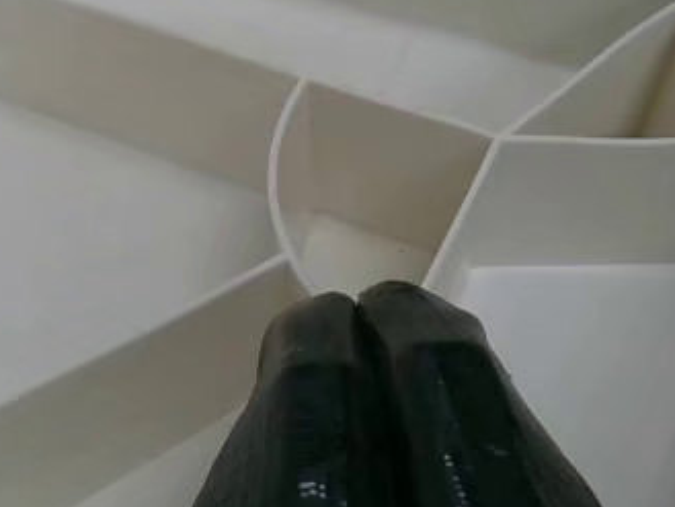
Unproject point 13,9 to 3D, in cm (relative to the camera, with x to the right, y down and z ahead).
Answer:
(-4.8, -3.6, 12.1)

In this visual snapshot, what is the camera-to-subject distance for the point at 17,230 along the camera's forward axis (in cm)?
12.3

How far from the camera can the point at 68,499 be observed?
3.58 inches

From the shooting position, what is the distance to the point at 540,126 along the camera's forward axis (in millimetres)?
98

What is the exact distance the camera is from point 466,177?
0.098 metres

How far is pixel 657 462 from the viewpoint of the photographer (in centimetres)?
9.9

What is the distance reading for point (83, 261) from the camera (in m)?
0.120

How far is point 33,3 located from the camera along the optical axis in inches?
4.53

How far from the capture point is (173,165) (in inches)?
5.16

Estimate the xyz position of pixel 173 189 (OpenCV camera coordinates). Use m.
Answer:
(-0.025, -0.010, 0.128)

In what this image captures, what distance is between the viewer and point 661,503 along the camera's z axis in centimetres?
9.6

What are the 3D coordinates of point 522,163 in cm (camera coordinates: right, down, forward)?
(2.0, -1.0, 9.0)
